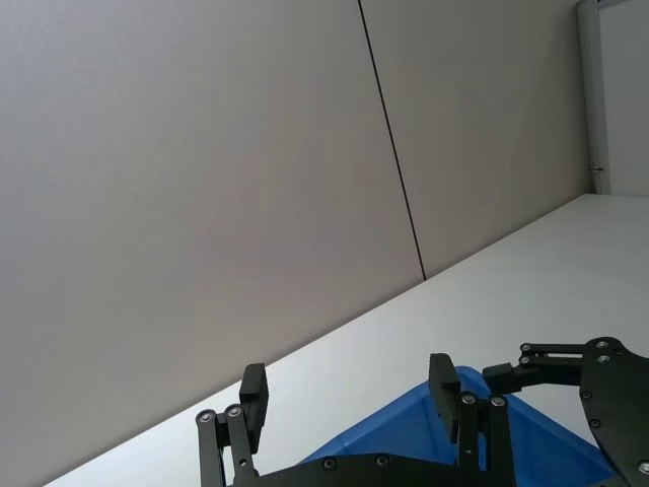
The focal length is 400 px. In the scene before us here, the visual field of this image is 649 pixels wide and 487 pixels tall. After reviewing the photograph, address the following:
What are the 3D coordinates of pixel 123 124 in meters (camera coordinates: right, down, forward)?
(-0.221, -0.123, 0.433)

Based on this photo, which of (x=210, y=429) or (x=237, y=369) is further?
(x=237, y=369)

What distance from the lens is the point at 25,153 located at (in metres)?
0.40

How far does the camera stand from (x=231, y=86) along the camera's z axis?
0.48 metres

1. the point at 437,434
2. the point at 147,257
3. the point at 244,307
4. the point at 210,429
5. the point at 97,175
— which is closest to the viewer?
the point at 210,429

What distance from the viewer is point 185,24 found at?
0.45 metres

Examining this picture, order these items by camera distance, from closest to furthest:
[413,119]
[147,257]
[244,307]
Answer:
1. [147,257]
2. [244,307]
3. [413,119]

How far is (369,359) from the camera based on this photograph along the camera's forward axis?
50.2 centimetres

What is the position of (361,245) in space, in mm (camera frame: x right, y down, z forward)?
(52, 11, 592)

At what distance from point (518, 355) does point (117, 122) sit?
0.51 meters

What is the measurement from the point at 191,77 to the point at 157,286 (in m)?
0.25

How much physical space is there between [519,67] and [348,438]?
2.170 ft

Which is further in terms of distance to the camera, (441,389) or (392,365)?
(392,365)

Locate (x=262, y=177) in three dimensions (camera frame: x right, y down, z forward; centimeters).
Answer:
(-8.2, -7.7, 51.1)

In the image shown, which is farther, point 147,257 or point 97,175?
point 147,257

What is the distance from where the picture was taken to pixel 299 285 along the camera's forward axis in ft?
1.83

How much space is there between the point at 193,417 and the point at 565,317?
0.46 metres

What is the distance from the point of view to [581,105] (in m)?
0.76

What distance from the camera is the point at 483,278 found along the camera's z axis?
2.014ft

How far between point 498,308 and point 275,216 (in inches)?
12.55

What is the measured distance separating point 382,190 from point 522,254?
26.0 centimetres

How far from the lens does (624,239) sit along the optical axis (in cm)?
59.6

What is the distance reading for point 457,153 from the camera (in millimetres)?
649
